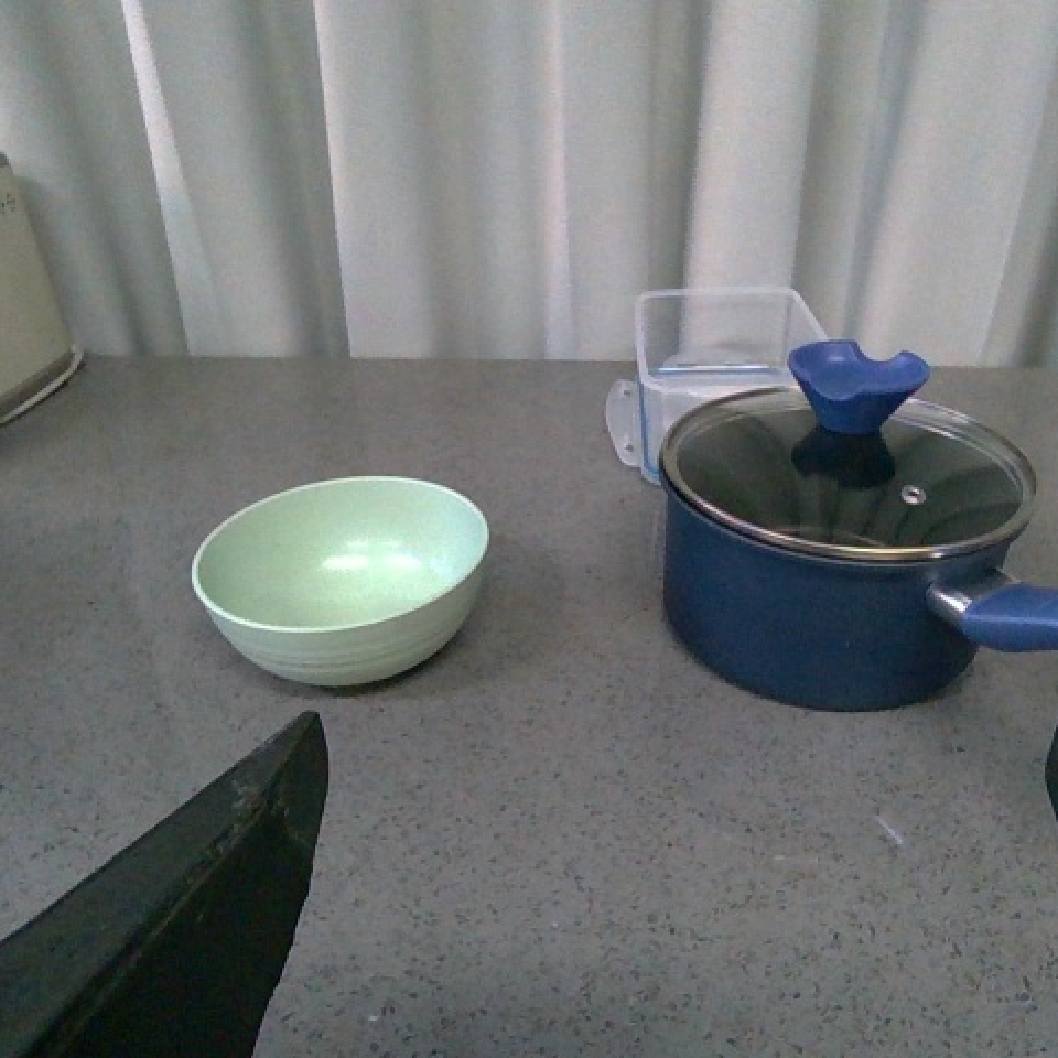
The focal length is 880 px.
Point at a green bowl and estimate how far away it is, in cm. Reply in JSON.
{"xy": [340, 583], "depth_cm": 46.1}
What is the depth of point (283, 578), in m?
0.444
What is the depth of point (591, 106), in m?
0.671
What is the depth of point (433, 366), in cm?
76.7
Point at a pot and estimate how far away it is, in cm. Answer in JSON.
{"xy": [781, 596], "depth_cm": 36.4}
